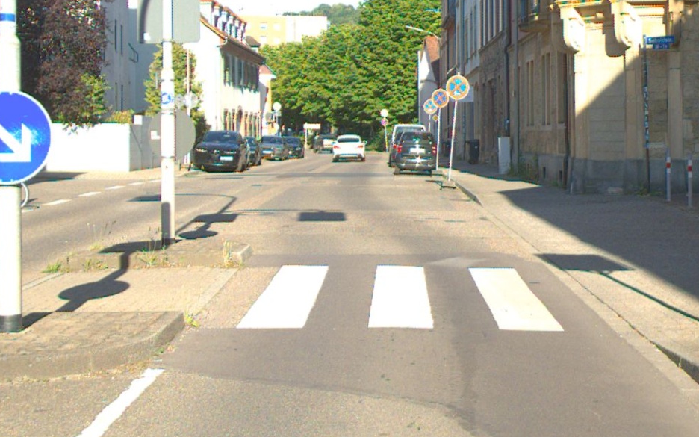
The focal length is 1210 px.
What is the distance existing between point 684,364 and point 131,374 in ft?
11.9

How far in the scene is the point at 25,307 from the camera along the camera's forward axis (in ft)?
35.9

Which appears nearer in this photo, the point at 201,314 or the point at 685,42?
the point at 201,314

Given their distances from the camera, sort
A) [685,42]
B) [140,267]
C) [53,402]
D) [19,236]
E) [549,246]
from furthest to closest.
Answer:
[685,42], [19,236], [549,246], [140,267], [53,402]

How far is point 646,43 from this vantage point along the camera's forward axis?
2497cm

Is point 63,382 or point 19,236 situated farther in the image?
point 19,236

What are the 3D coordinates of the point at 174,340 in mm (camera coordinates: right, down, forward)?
(-1202, 795, 8575)

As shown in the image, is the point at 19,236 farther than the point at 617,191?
No

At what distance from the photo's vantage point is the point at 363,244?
1618cm

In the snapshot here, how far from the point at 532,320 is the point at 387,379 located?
2553 millimetres

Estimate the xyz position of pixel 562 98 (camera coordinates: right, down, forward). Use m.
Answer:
(5.37, -2.86, 30.04)

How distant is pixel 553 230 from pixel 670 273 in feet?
18.8

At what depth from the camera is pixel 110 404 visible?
702 centimetres

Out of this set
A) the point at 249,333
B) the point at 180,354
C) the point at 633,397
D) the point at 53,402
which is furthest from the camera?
the point at 249,333

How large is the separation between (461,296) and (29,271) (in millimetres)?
5582

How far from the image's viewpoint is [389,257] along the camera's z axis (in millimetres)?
14280

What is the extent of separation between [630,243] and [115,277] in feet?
22.1

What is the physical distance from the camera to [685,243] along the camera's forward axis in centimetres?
1523

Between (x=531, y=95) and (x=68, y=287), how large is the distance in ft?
82.7

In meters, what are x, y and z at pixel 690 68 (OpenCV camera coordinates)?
(7.28, -3.05, 25.14)

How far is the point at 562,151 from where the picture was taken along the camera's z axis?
97.9 feet

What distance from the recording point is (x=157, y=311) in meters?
10.4

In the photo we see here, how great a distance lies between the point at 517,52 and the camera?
37.4 metres
